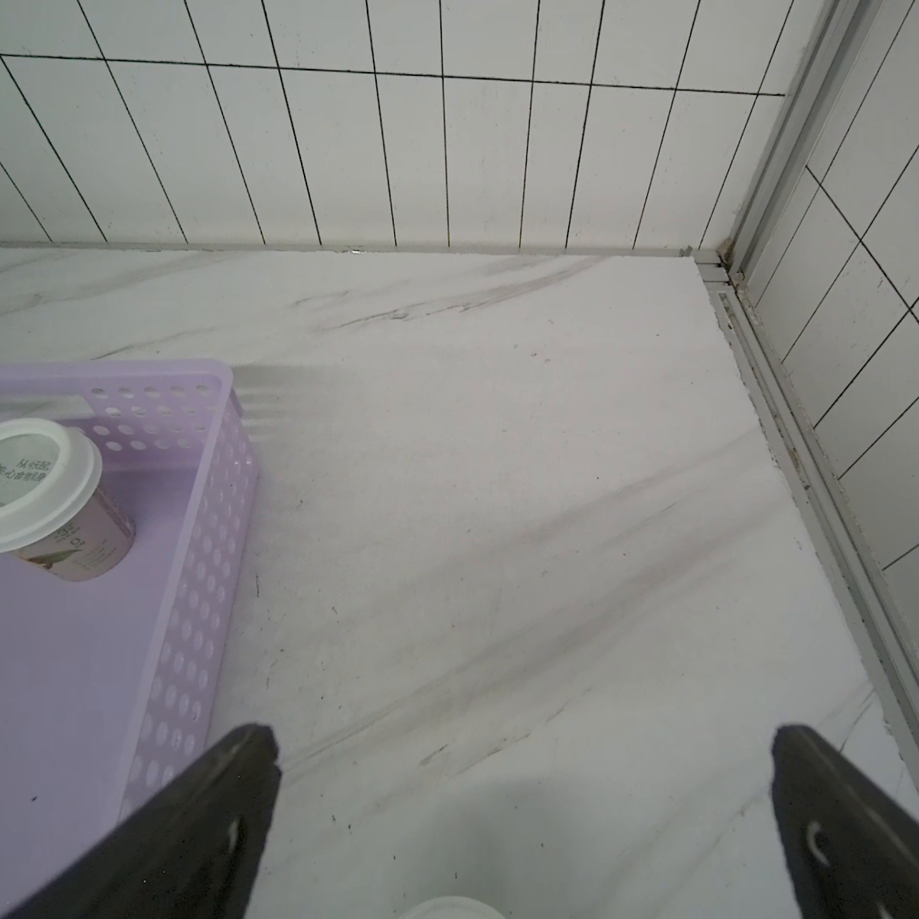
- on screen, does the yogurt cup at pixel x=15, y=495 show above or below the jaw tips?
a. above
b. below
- a.
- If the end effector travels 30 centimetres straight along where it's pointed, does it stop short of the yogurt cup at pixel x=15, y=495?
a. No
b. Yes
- a.
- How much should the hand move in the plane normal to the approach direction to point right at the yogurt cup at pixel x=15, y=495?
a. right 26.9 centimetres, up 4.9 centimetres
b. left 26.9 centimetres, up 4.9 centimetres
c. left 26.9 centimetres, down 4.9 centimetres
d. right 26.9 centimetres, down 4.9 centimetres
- c.
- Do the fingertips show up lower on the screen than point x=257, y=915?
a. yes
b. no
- b.
